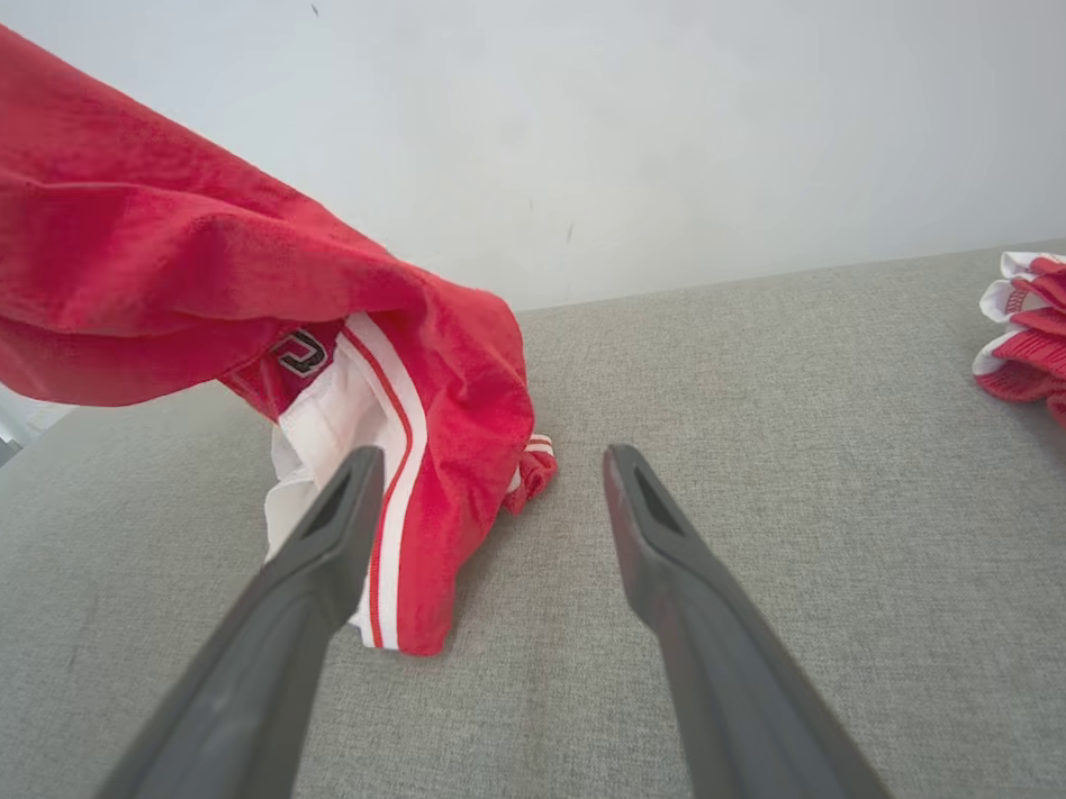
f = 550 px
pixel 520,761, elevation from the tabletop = 0 centimeters
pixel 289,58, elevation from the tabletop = 17 centimeters
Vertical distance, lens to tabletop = 18 centimeters
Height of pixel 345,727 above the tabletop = 0 centimeters
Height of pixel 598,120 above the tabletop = 6 centimeters
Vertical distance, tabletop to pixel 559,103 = 8 centimeters
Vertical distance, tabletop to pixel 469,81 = 12 centimeters
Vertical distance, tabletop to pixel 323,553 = 12 centimeters
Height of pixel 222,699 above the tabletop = 13 centimeters
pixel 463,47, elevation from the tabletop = 14 centimeters
